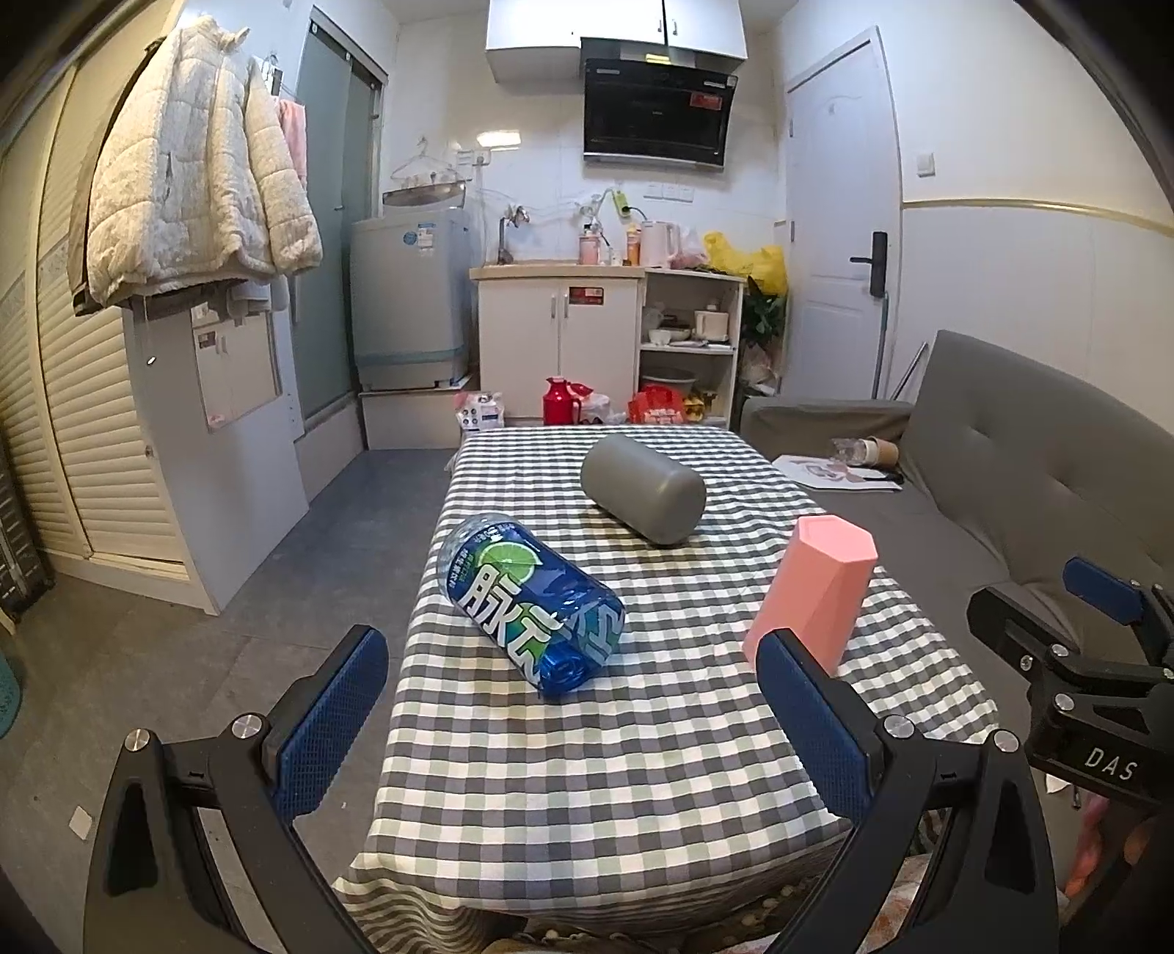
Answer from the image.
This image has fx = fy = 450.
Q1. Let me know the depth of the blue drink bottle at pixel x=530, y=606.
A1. Approximately 0.224 meters

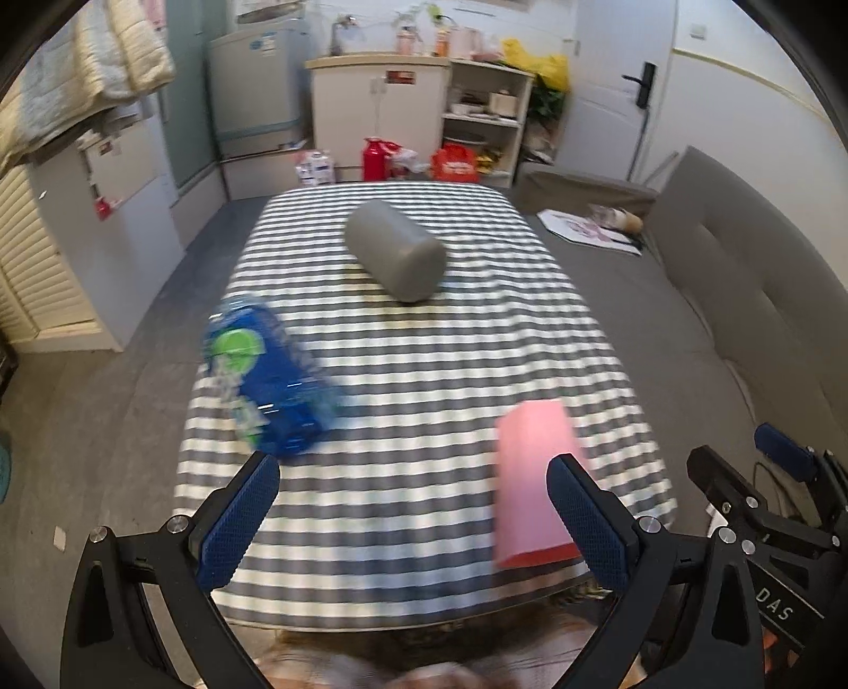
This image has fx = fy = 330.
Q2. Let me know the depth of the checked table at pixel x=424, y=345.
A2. Approximately 0.282 meters

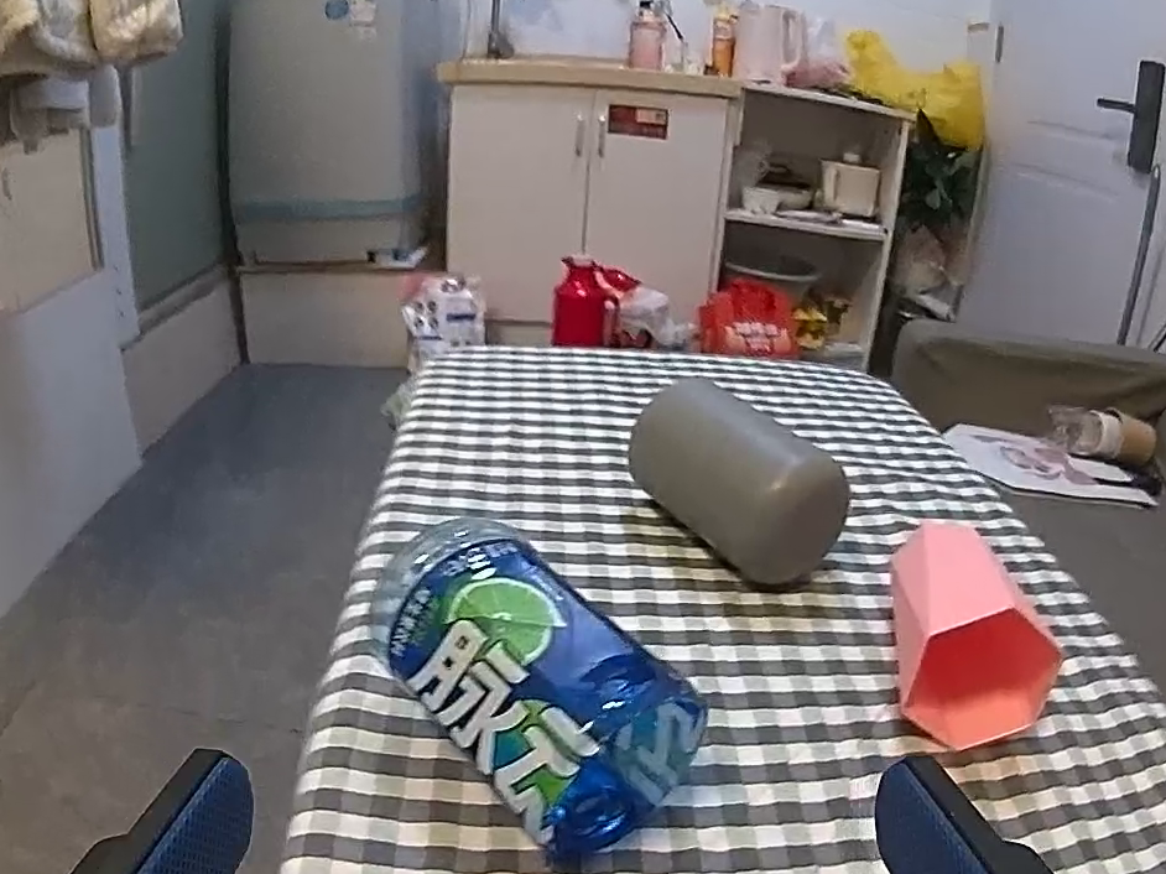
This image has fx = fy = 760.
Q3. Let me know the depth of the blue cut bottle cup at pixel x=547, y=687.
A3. Approximately 0.211 meters

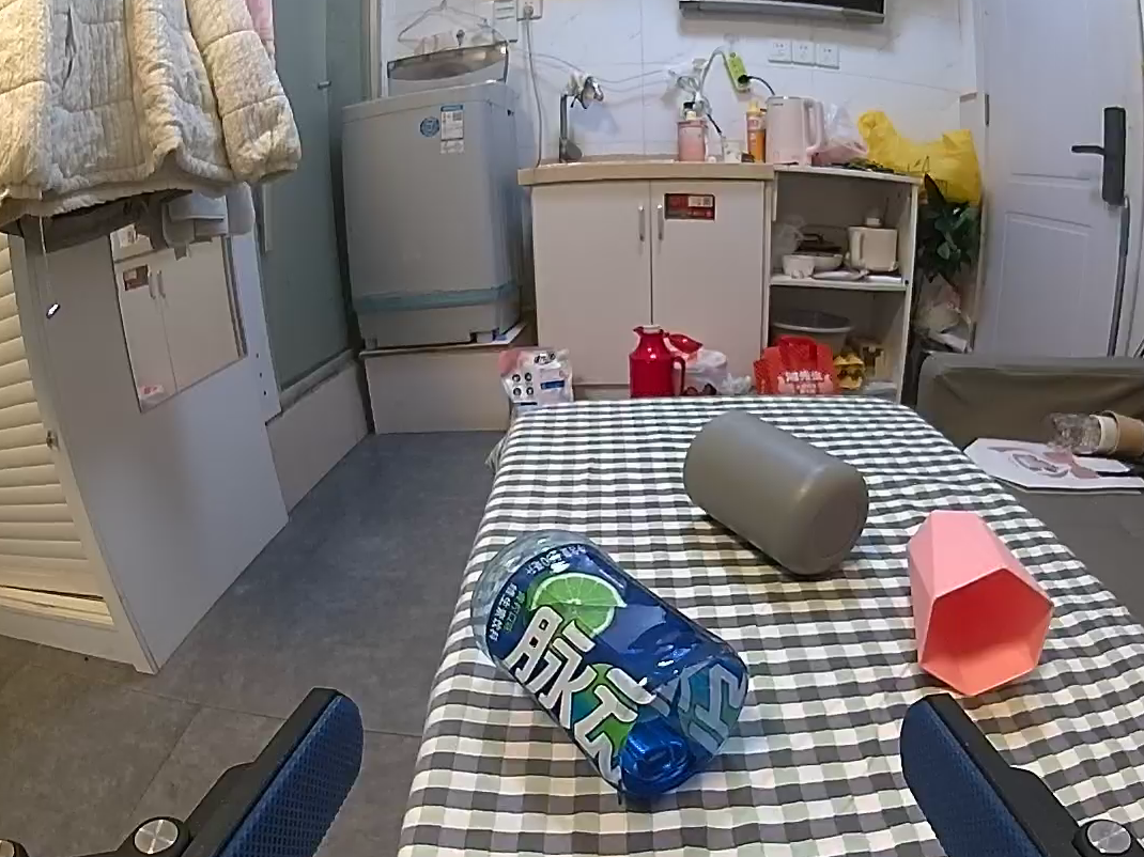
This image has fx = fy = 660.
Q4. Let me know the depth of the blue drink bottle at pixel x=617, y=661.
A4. Approximately 0.220 meters

